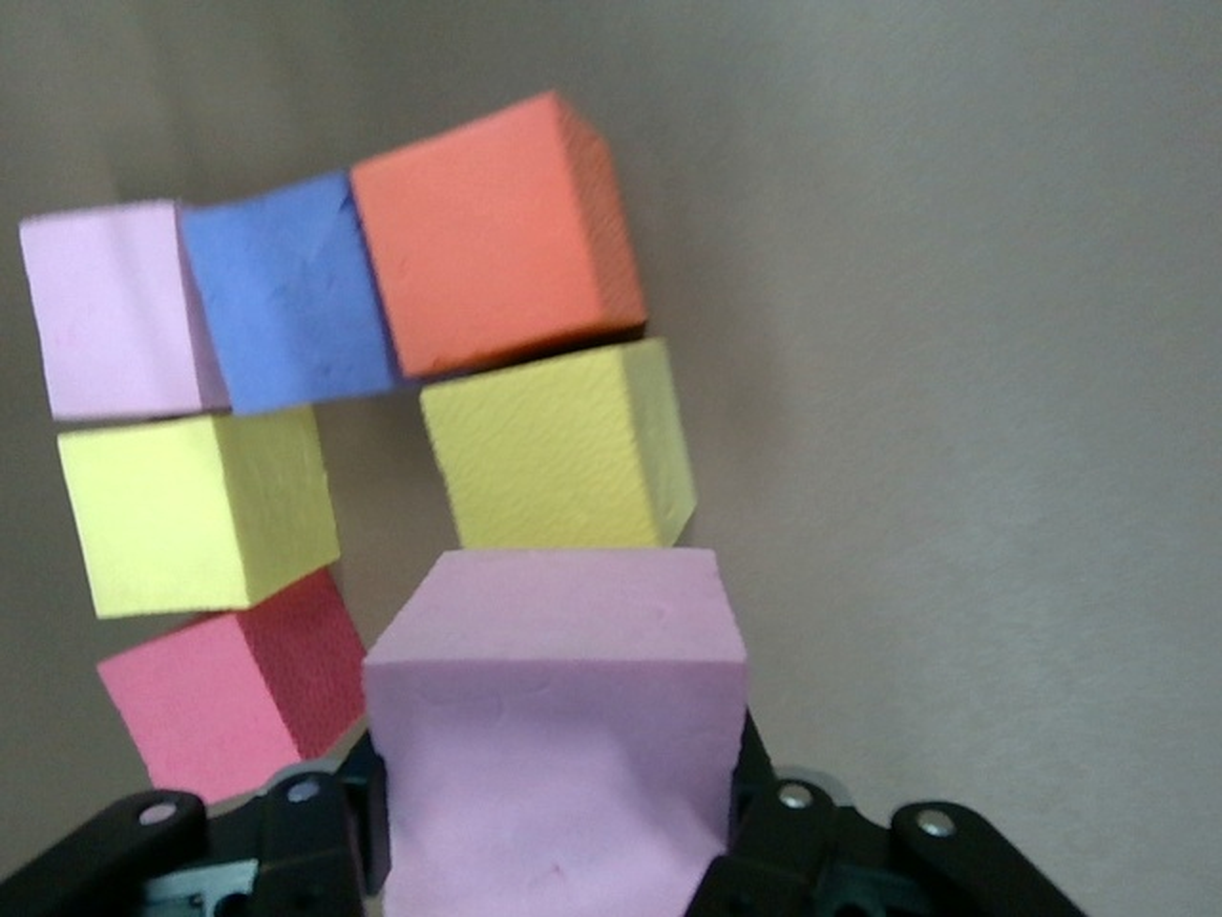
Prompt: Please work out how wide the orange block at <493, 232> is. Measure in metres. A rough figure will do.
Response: The orange block at <493, 232> is approximately 0.08 m in width.

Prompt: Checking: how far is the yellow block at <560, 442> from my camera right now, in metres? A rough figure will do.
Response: The yellow block at <560, 442> lies at roughly 0.20 m from the camera.

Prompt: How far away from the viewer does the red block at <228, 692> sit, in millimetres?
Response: The distance between the lens and the red block at <228, 692> is 250 mm.

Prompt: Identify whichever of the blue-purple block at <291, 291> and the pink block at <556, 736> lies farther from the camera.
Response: Of the blue-purple block at <291, 291> and the pink block at <556, 736>, the one farther from the camera is the blue-purple block.

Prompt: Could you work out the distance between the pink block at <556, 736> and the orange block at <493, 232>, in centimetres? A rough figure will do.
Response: Between the pink block at <556, 736> and the orange block at <493, 232>, the distance is 13 cm.

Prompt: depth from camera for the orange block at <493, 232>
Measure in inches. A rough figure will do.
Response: The orange block at <493, 232> appears at a camera distance of 8 in.

